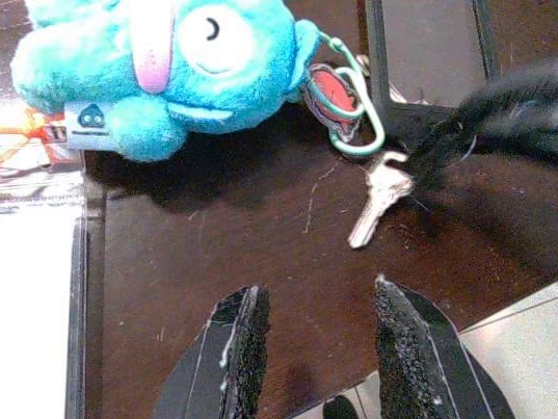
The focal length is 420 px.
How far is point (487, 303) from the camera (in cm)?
17.3
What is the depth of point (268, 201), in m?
0.167
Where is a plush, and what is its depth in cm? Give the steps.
Position in the image: (160, 63)
Edge pixels: (14, 80), (304, 80)
Size in pixels = 304 − 14 = 290 px
Physical size ≈ 9.3 cm
Depth = focal length × physical size ÷ size in pixels = 420 × 9.3 ÷ 290 = 13.5 cm
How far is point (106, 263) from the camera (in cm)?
15.1
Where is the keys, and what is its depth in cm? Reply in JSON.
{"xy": [377, 197], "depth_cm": 17.3}
